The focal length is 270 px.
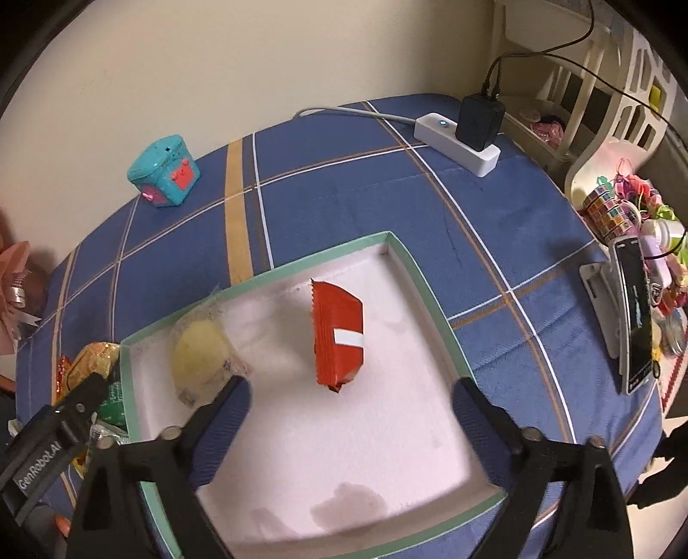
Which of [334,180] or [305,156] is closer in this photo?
[334,180]

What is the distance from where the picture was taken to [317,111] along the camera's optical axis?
0.356m

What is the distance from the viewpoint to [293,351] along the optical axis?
8.18 inches

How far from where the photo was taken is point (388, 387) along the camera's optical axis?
7.50 inches

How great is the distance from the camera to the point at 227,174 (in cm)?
30.9

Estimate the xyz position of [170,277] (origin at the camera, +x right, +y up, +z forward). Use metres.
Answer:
(-0.202, 0.029, 0.250)

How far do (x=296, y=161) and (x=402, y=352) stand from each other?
0.869 ft

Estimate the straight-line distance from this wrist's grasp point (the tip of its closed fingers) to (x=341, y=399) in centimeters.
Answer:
7.1

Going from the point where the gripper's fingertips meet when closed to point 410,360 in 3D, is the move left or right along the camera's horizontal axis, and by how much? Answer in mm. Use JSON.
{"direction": "right", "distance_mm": 47}

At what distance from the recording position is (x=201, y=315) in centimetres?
18.3

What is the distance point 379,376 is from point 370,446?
0.179 feet

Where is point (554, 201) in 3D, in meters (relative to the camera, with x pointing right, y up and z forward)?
(0.270, 0.133, 0.250)

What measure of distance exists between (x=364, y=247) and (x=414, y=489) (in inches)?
7.82

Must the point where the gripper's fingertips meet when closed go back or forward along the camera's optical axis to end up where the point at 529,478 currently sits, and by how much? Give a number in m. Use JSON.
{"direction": "back", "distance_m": 0.084}

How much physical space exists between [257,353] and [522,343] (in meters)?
0.227

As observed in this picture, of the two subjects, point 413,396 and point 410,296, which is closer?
point 413,396

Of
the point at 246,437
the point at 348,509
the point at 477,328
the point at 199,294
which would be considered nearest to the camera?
the point at 348,509

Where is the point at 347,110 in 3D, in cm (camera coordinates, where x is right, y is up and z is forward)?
(-0.2, 29.9, 33.3)

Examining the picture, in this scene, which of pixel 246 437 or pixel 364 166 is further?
pixel 364 166

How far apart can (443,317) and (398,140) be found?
260 millimetres

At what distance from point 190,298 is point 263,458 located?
0.170 metres

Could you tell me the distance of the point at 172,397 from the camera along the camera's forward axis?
0.198 m

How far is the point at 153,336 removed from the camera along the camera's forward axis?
0.673ft

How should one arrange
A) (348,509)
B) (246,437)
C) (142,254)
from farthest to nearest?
(142,254) > (246,437) > (348,509)

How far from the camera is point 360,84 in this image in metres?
0.331

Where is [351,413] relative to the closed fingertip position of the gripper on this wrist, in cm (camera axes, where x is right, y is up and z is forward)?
(0.1, -4.6, 5.6)

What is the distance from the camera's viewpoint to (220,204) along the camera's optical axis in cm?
28.4
